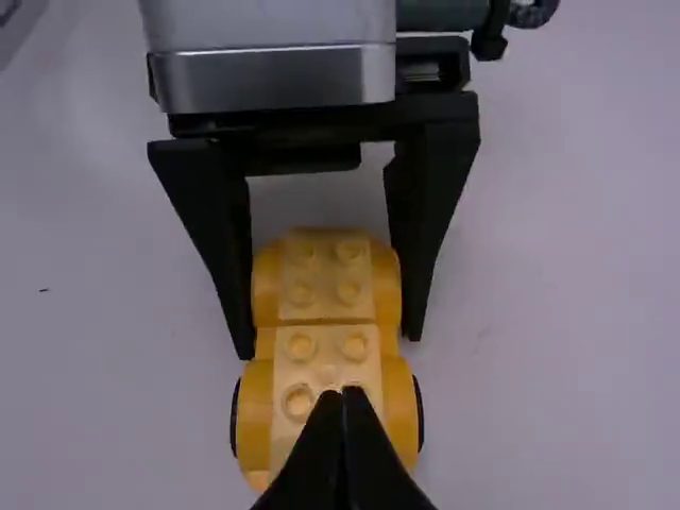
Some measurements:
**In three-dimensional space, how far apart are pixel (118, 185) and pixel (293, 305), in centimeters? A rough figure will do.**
15 centimeters

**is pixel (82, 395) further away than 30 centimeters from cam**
no

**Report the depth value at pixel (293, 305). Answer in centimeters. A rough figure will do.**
14 centimeters

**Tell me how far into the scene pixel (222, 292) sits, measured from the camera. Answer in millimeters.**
139 millimeters

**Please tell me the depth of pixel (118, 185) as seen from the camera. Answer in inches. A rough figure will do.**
9 inches

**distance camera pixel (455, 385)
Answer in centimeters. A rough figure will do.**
16 centimeters

